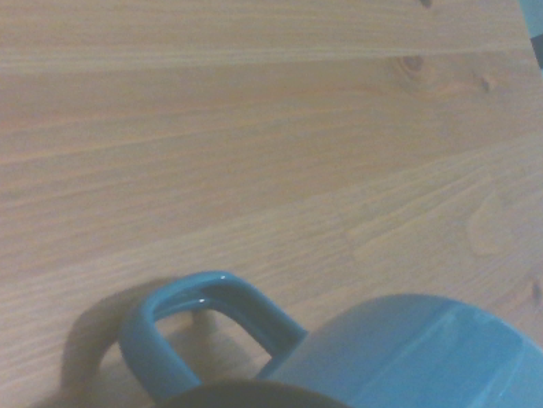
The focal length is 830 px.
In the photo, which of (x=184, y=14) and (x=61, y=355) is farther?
(x=184, y=14)

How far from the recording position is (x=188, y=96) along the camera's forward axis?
23.2 centimetres

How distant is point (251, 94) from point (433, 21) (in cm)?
15.4

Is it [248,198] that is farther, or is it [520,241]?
[520,241]

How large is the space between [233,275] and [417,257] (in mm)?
120

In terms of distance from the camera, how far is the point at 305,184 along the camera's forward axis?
26.6 centimetres

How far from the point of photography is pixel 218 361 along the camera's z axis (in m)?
0.217

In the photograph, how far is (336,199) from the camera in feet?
0.911

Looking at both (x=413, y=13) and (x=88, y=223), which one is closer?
(x=88, y=223)

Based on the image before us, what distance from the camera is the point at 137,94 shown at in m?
0.217

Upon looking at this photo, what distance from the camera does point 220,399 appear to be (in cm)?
14.2

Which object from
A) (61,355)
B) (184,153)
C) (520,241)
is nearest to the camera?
(61,355)

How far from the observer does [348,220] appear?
0.919 feet

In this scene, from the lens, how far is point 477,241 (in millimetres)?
353

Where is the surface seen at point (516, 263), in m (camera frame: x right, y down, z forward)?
(0.110, 0.027, 0.378)

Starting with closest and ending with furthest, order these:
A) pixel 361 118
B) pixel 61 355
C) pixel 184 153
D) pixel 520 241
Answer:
pixel 61 355 < pixel 184 153 < pixel 361 118 < pixel 520 241

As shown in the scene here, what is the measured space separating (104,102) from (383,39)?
0.524 feet

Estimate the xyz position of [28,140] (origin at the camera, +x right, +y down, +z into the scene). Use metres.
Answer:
(-0.055, -0.014, 0.187)

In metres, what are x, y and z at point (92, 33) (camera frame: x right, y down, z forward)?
(-0.046, -0.043, 0.210)

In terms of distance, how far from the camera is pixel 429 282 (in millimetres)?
313

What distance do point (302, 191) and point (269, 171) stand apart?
0.016 meters

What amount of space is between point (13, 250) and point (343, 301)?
120 mm

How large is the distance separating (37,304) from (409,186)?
0.177 m
